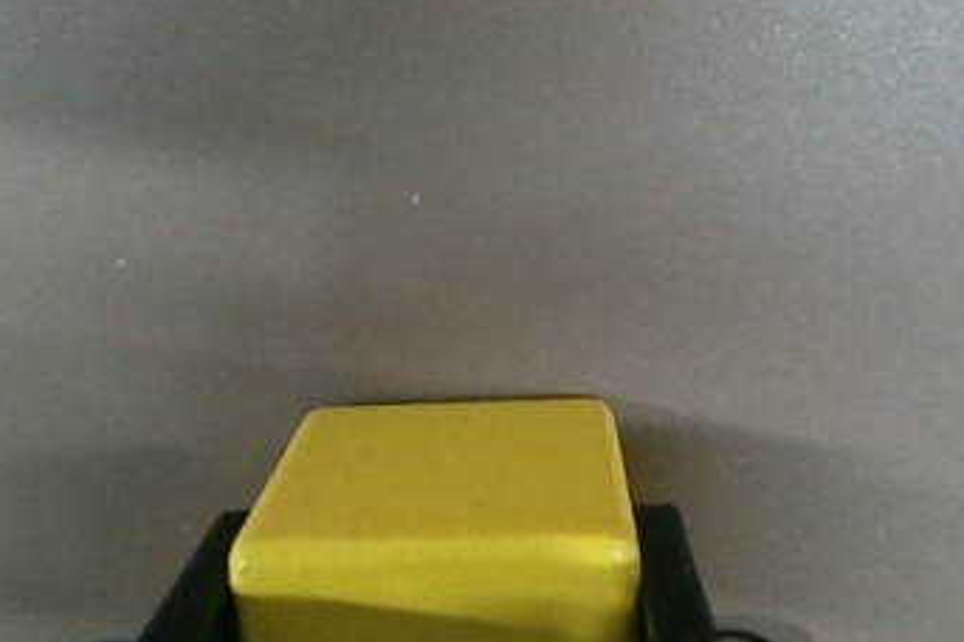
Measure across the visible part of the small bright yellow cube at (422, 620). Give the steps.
True size ≈ 4.8 cm
Edge pixels: (241, 620), (635, 620)
Apparent size = 635 − 241 = 394 px
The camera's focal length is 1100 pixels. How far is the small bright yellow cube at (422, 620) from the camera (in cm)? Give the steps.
Depth = focal length × true size ÷ apparent size = 1100 × 4.8 ÷ 394 = 13.4 cm
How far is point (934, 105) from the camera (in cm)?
16.7
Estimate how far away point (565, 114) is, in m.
0.170
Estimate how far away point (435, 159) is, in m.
0.172
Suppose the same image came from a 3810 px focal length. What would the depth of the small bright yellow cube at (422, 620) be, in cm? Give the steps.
Depth = focal length × true size ÷ apparent size = 3810 × 4.8 ÷ 394 = 46.4 cm
